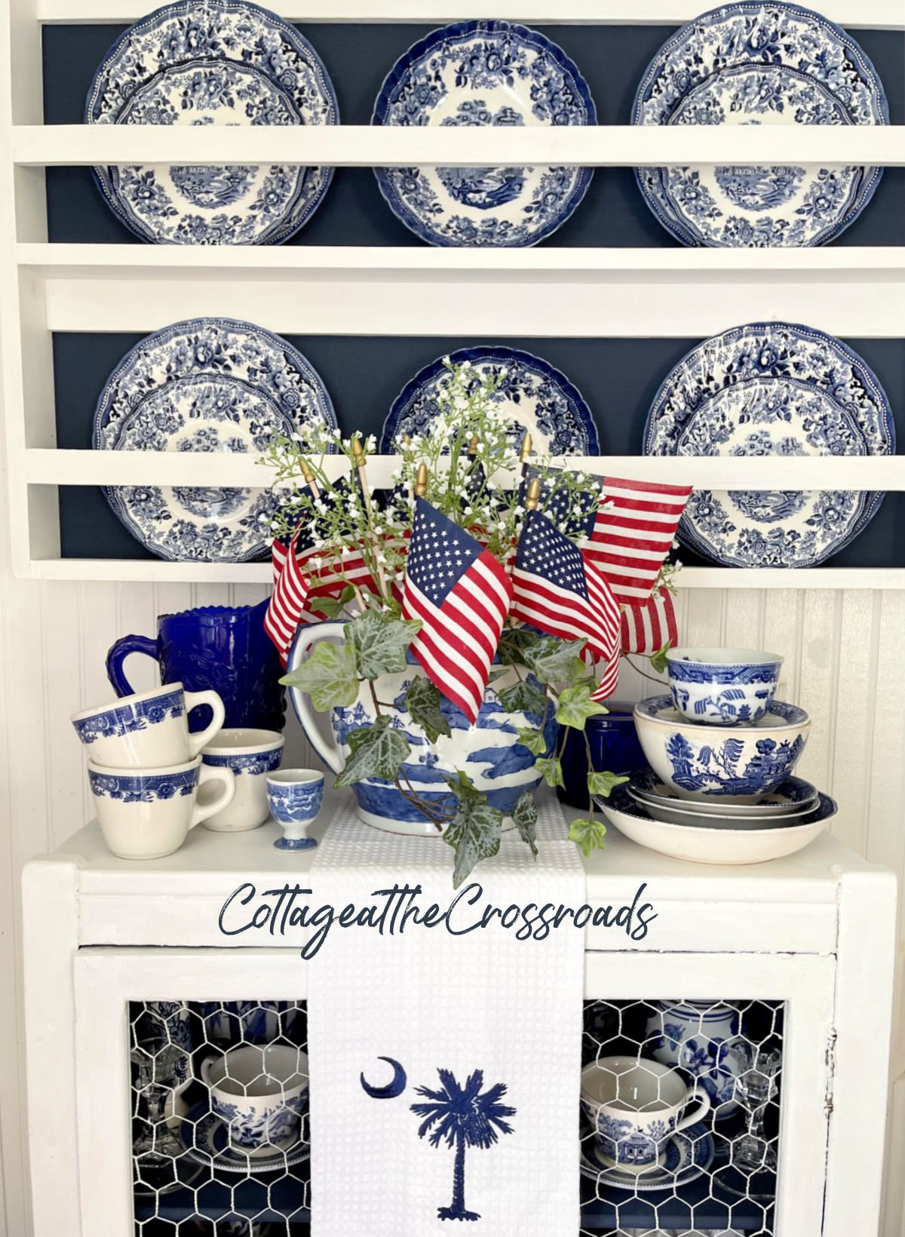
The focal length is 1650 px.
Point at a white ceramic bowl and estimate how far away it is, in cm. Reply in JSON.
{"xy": [713, 838], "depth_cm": 144.2}
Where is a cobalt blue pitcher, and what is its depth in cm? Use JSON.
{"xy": [214, 662], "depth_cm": 158.9}
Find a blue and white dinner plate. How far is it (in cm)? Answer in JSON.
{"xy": [204, 417], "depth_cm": 175.1}
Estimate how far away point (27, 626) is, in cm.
179.9
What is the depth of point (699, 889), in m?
1.43
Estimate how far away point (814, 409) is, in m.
1.75
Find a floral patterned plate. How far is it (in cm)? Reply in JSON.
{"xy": [773, 421], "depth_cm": 175.0}
